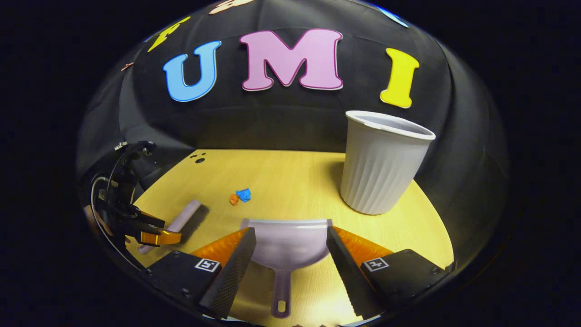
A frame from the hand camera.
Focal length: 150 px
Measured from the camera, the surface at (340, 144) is 60.5cm away.
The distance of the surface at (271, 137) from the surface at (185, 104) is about 45.5cm.
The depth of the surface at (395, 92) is 39.3cm.
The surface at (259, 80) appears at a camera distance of 43.3cm.
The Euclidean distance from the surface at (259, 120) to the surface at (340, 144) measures 36.1cm.
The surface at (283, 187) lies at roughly 44.6cm from the camera.
